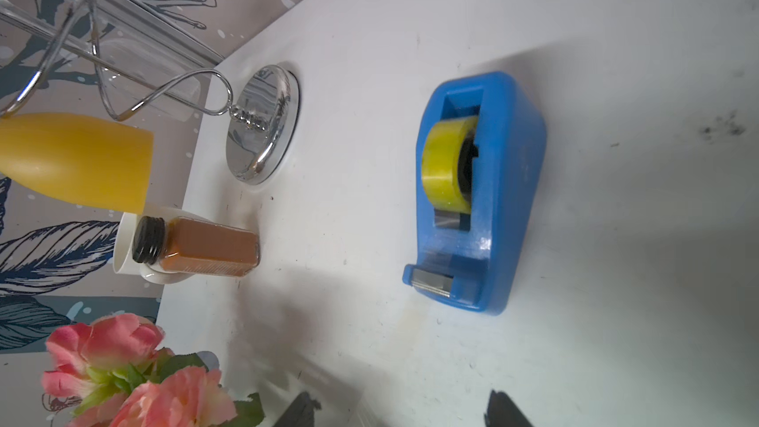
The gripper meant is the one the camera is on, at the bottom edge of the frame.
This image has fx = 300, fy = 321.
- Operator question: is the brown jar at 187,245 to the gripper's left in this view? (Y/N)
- Y.
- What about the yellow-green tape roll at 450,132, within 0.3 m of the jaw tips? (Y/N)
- Y.
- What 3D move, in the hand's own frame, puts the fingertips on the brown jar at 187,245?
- Left: 0.213 m, then down: 0.049 m, then forward: 0.194 m.
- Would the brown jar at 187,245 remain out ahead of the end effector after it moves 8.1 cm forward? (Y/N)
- Y.
